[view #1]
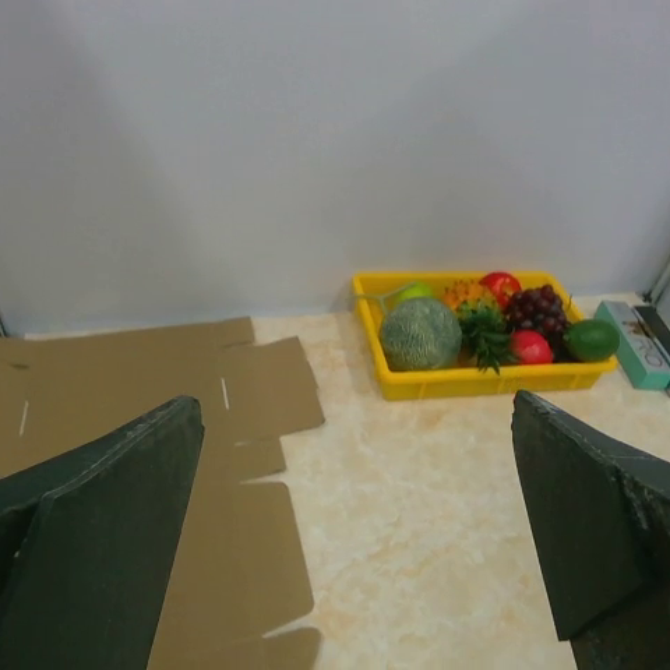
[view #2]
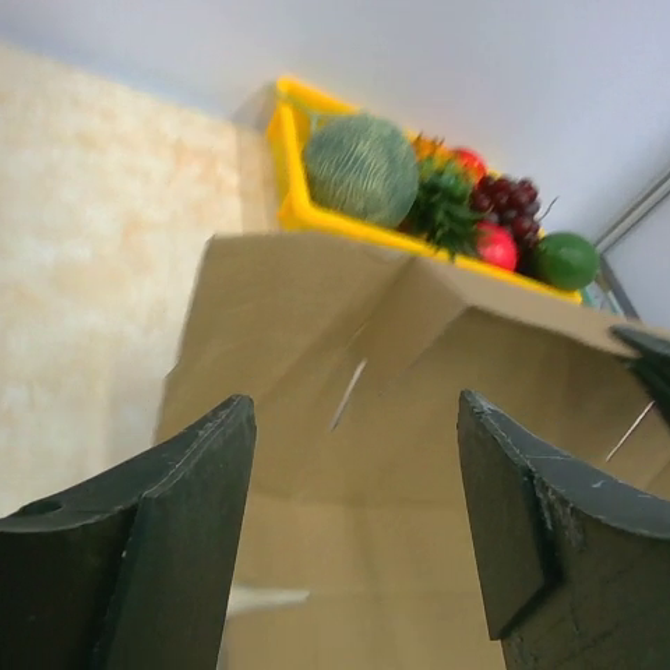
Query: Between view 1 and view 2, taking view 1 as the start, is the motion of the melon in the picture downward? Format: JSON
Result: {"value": "no"}
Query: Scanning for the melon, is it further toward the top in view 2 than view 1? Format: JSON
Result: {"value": "yes"}
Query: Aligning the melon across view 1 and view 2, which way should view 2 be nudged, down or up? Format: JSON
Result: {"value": "down"}
